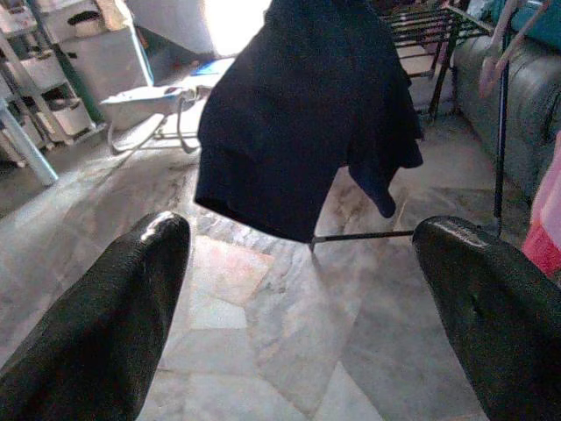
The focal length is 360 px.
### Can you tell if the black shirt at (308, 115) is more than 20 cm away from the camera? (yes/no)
Yes

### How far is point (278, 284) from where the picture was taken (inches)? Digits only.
40.5

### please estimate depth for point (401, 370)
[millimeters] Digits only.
792

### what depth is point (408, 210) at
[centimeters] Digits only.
119.1

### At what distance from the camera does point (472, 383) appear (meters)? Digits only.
0.076

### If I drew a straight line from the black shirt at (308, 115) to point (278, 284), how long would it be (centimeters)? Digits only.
70.1

